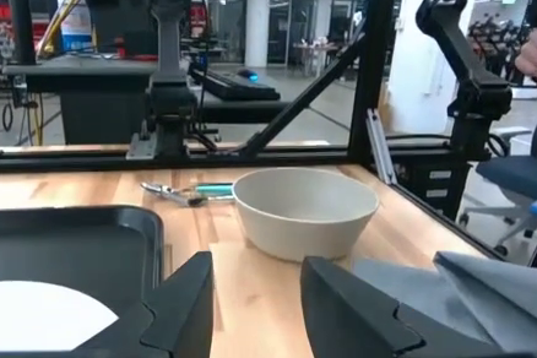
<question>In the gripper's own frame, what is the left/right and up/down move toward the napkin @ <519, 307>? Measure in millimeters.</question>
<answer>right 220 millimeters and down 127 millimeters</answer>
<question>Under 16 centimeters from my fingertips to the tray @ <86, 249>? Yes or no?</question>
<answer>no</answer>
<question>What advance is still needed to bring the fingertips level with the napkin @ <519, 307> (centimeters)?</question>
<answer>about 16.2 centimeters</answer>
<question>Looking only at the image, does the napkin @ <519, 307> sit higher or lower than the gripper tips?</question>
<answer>lower</answer>
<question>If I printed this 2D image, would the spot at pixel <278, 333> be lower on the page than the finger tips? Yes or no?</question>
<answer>yes</answer>
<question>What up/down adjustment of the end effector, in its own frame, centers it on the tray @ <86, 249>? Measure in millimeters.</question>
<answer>down 154 millimeters</answer>
